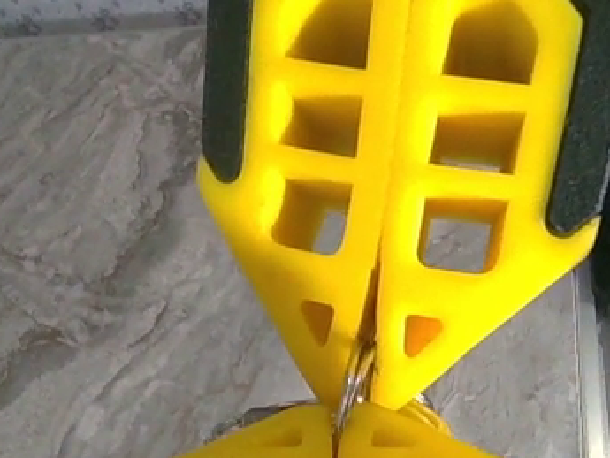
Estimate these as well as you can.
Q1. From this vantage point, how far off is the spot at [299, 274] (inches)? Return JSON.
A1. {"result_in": 3.6}

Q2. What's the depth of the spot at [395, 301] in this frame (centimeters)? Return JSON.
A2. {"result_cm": 8.8}

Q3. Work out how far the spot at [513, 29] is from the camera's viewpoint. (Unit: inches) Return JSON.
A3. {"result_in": 3.2}

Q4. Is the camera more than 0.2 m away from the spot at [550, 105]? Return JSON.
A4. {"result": false}

